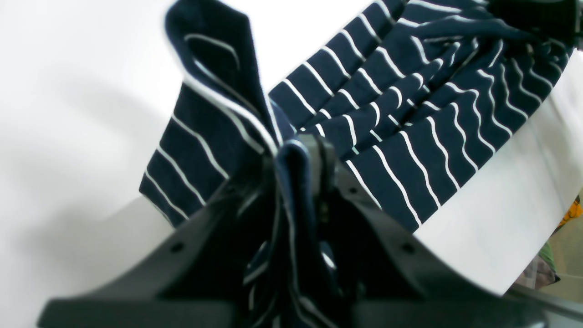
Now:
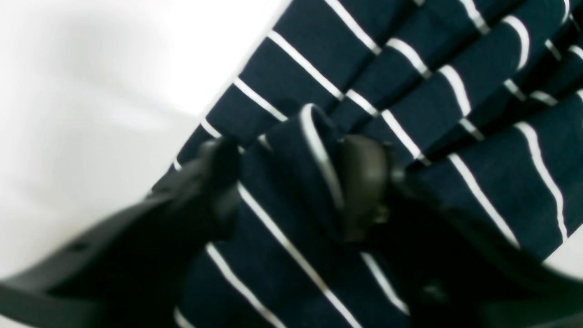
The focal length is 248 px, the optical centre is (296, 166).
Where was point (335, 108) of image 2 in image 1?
[312, 118]
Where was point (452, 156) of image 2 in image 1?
[373, 146]
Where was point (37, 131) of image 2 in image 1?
[130, 110]
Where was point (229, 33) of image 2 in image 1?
[262, 77]
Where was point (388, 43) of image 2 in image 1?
[338, 92]
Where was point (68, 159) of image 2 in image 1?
[143, 129]
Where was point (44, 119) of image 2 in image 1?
[138, 104]
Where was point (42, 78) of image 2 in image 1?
[148, 82]
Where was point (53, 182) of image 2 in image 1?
[125, 143]
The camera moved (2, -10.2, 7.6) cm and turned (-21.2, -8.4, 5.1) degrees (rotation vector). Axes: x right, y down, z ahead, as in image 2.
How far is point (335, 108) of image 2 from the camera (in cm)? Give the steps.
In image 1: (312, 118)
Lens distortion: small
With the camera's turn undone = (312, 118) rotated by (21.2, 8.4, -5.1) degrees = (345, 4)
Disparity in y = 4 - 108 = -104 px
Pixels from centre = 4 - 166 = -162 px
Depth = (focal length · move down - pixels from centre · move ahead) / disparity = (248 · (-10.2) - (-162) · 7.6) / (-104) = (-2529.6 - (-1231.2)) / (-104) = -1298.4 / (-104) = 12.5 cm
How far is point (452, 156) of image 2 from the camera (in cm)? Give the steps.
In image 1: (373, 146)
Lens distortion: small
With the camera's turn undone = (373, 146) rotated by (21.2, 8.4, -5.1) degrees = (420, 31)
Disparity in y = 31 - 156 = -125 px
Pixels from centre = 31 - 166 = -135 px
Depth = (focal length · move down - pixels from centre · move ahead) / disparity = (248 · (-10.2) - (-135) · 7.6) / (-125) = (-2529.6 - (-1026)) / (-125) = -1503.6 / (-125) = 12.0 cm
